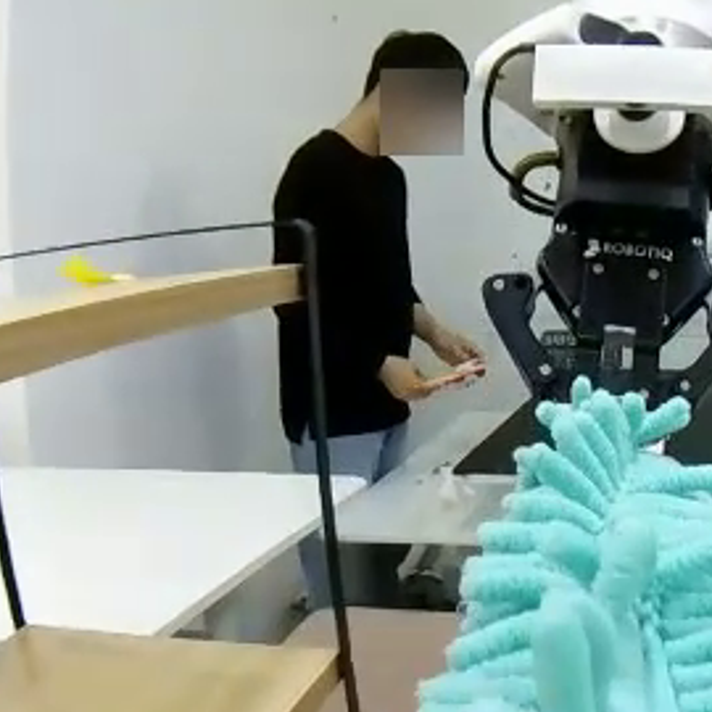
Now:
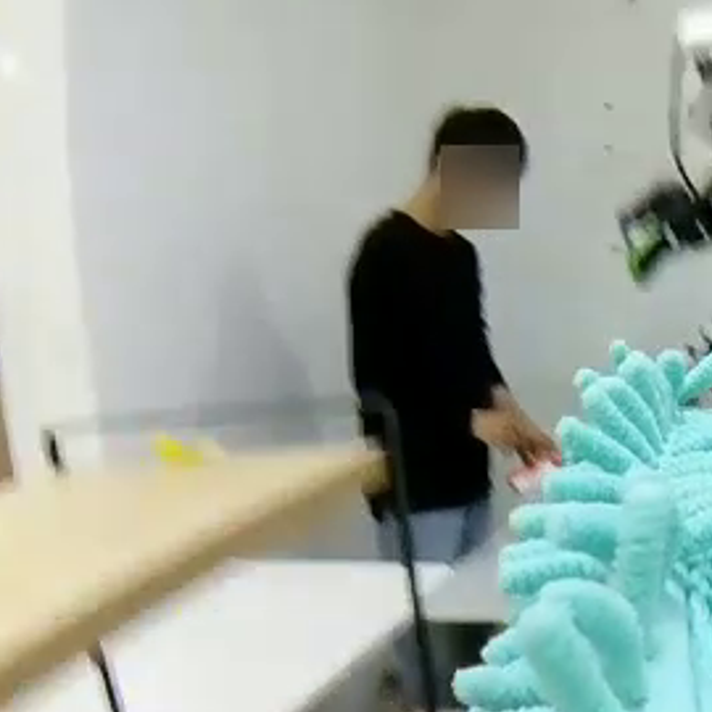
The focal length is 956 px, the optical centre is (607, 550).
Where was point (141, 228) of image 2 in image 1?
[69, 136]
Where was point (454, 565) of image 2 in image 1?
[371, 484]
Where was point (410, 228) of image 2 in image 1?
[343, 149]
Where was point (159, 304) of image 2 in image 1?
[83, 214]
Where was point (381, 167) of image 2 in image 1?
[315, 93]
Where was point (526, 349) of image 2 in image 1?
[450, 281]
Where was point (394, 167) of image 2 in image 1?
[328, 94]
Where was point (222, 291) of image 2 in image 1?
[148, 205]
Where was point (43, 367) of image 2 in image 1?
out of view
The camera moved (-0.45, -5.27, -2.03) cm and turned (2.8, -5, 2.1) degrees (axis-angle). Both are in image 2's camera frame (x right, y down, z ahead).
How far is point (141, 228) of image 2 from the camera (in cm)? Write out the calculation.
In image 1: (69, 136)
Lens distortion: too large to triangulate
Estimated depth ~ 175.3 cm
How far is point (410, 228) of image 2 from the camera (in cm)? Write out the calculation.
In image 1: (343, 149)
Lens distortion: too large to triangulate
Estimated depth ~ 184.8 cm
